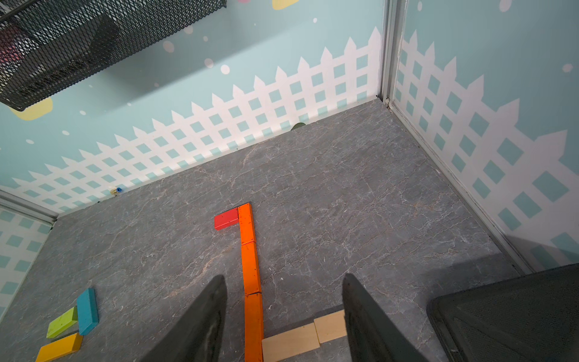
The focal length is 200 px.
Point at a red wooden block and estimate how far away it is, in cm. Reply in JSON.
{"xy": [226, 219], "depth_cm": 47.9}
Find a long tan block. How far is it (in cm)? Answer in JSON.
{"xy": [330, 325], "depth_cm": 31.5}
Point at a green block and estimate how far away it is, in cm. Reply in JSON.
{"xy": [67, 319], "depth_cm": 45.3}
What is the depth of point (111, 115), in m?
0.532
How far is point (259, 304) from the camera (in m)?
0.360
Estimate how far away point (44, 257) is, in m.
0.615
